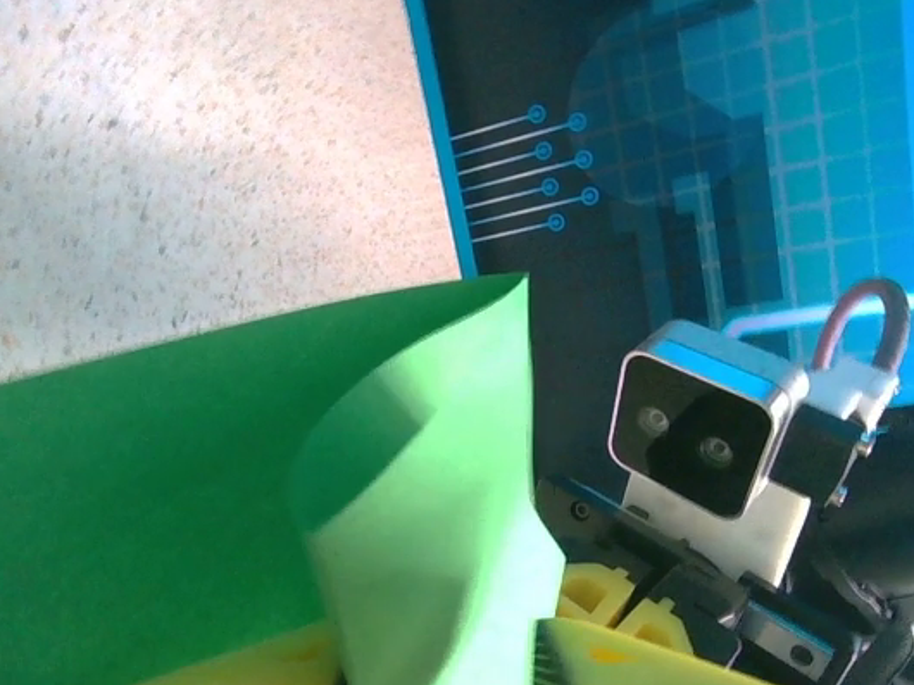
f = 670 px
move needed by the fingertips to reach the green paper at x=438, y=566, gripper frame
=> Left by 0.2 cm, then up by 1.3 cm, then forward by 0.2 cm
